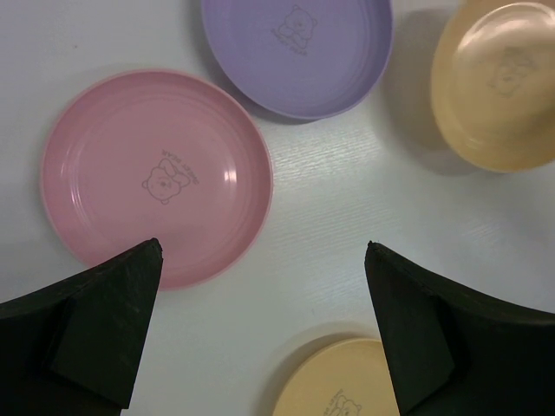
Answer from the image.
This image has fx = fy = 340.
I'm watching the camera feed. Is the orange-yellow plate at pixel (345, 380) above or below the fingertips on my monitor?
below

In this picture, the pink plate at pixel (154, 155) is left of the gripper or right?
left

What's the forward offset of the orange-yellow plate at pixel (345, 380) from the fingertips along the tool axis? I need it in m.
0.017 m

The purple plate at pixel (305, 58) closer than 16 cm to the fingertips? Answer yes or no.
no

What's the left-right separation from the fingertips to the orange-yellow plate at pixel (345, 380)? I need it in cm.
right: 8.3 cm

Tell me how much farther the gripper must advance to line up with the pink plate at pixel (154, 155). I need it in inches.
6.4 in

